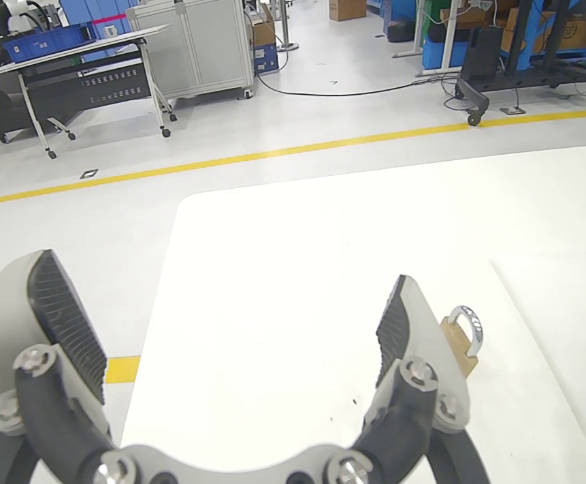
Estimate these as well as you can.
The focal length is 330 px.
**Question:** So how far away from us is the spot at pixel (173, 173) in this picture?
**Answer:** 202.3 centimeters.

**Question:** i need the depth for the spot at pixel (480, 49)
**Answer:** The depth is 227.0 centimeters.

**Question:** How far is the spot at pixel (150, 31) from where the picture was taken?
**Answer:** 225.7 centimeters, roughly.

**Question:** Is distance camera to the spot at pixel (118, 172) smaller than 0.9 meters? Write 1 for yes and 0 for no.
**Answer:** 0

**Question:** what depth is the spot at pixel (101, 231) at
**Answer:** Roughly 163.8 centimeters from the viewpoint.

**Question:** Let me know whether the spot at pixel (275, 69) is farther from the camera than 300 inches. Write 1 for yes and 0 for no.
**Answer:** 0

